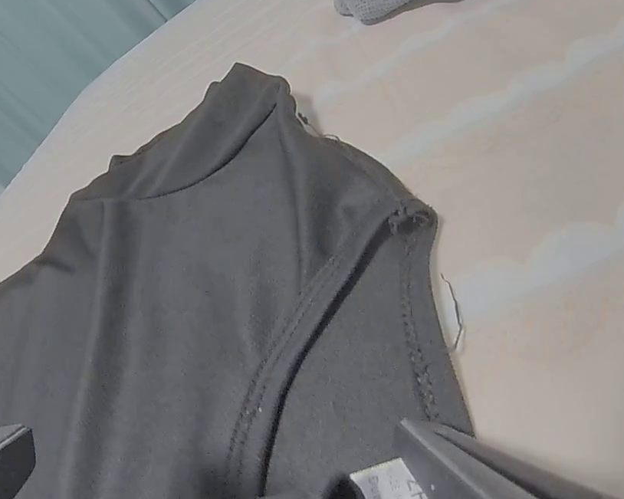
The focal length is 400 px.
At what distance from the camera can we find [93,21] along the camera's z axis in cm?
133.0

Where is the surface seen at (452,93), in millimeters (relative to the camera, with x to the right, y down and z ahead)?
(67, -69, 176)

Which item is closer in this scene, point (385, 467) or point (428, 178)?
point (385, 467)

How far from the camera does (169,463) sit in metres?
0.12

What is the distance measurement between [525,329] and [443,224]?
4.6 cm

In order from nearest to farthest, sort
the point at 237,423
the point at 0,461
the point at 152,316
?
the point at 0,461
the point at 237,423
the point at 152,316

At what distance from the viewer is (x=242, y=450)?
0.11 metres

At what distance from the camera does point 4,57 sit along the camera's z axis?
1412 mm

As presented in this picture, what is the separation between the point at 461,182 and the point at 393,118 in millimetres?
59

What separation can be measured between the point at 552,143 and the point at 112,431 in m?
0.20

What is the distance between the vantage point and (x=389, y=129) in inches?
7.24

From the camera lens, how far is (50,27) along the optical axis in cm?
133.3

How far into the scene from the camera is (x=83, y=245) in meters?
0.26

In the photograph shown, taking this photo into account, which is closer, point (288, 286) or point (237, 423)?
point (237, 423)

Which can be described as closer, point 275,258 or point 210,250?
point 275,258

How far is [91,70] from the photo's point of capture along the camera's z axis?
1.50 m

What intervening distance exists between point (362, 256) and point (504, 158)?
0.208ft

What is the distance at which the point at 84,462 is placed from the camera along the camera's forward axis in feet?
0.44

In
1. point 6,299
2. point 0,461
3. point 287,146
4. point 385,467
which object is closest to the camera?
point 0,461

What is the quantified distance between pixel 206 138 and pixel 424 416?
0.22m

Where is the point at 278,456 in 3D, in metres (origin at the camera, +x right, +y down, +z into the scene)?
(-0.008, 0.061, 0.110)

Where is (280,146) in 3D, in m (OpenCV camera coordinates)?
(-0.016, -0.057, 0.216)

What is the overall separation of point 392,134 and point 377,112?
0.02 m
